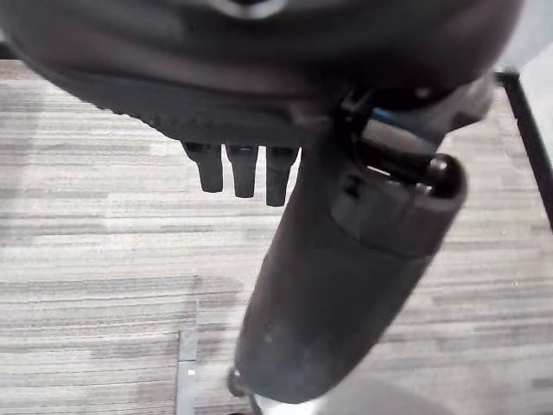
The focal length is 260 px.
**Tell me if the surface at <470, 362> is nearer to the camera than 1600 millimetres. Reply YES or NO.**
YES

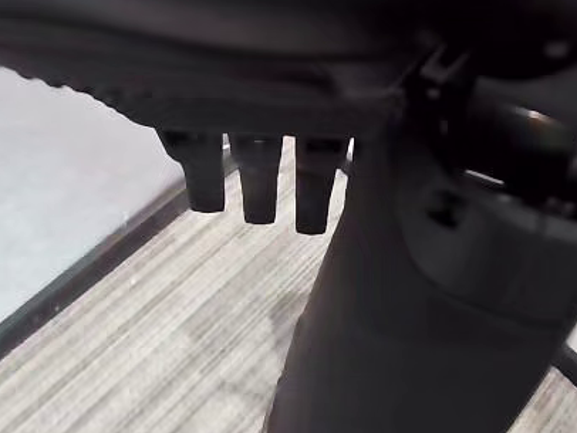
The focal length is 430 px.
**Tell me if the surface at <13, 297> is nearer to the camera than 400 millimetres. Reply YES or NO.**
NO

